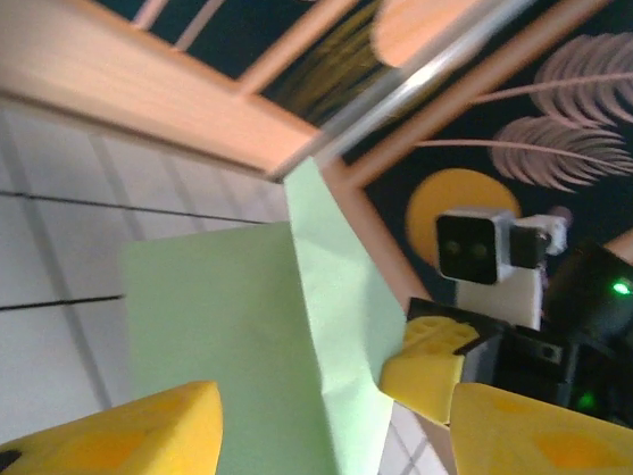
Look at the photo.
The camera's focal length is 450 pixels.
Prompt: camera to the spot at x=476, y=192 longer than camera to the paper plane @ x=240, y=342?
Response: yes

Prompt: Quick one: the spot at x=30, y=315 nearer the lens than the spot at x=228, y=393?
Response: no

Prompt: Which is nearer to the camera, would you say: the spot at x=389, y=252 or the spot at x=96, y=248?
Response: spot at x=96, y=248

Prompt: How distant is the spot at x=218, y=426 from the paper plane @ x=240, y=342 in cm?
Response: 11.9

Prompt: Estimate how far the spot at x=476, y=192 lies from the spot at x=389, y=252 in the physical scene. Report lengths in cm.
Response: 18.1

